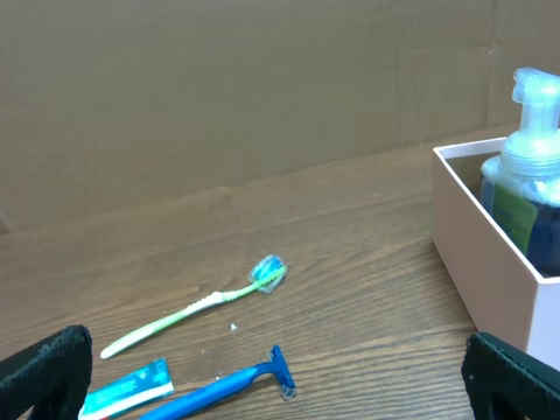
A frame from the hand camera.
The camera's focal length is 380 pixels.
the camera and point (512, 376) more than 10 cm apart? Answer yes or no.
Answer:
no
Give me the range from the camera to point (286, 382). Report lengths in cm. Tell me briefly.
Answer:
I'd say 27.5 cm.
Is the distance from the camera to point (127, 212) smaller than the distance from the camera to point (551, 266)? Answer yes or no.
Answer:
no
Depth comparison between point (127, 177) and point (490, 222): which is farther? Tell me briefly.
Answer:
Point (127, 177) is the more distant one.
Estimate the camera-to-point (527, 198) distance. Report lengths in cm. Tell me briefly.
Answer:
Its depth is about 24.8 cm.
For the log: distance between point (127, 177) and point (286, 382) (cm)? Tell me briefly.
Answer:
Close to 44.7 cm.
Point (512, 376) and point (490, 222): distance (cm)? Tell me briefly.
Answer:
Just about 17.6 cm.
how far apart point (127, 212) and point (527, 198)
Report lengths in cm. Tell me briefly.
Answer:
Best guess: 54.5 cm.
